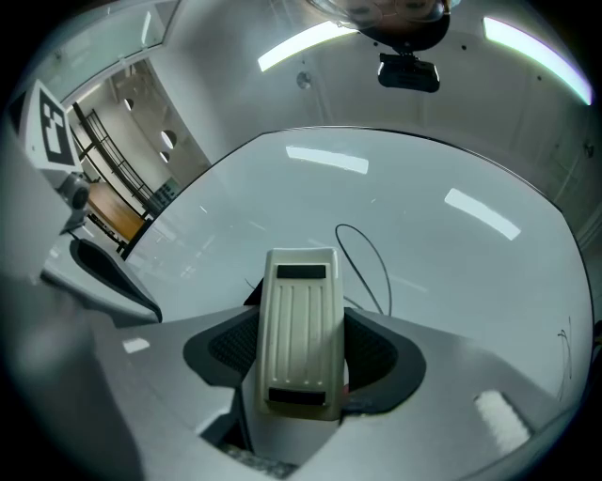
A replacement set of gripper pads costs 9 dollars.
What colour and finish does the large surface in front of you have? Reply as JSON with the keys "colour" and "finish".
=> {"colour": "white", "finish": "glossy"}
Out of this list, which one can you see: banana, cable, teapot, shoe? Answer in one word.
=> Cable
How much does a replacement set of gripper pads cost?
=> A replacement set of gripper pads costs 9 dollars.
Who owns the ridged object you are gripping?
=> I can't tell from the photo who owns it.
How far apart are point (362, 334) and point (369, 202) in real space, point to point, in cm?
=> About 16.4 cm
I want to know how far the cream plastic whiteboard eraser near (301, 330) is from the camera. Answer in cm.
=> About 8.4 cm
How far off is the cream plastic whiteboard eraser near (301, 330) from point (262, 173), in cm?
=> About 33.4 cm
